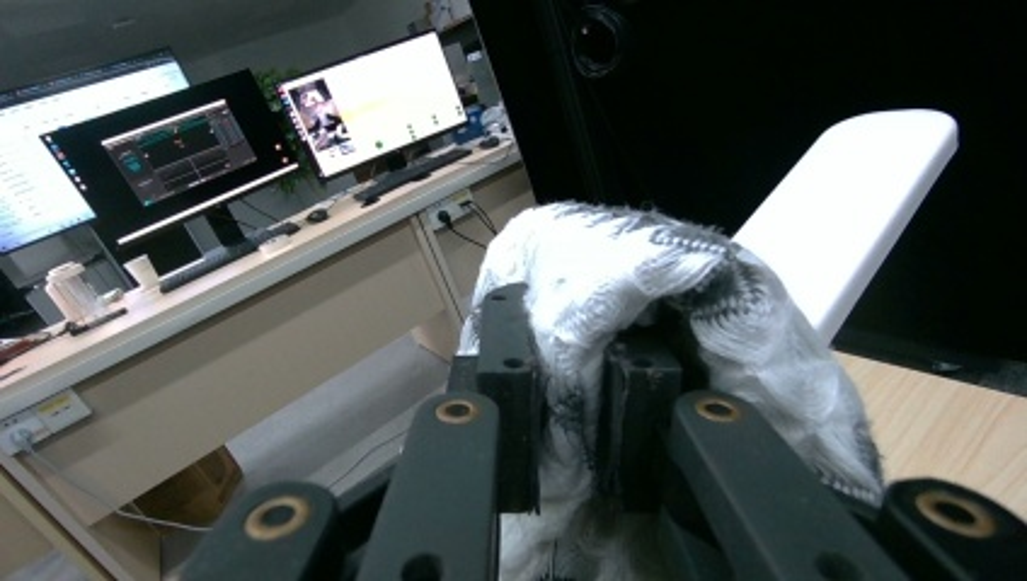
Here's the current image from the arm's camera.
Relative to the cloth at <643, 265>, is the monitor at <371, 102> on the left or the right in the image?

left

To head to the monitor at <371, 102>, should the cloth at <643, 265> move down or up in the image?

up

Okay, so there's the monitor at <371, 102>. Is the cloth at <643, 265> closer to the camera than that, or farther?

closer

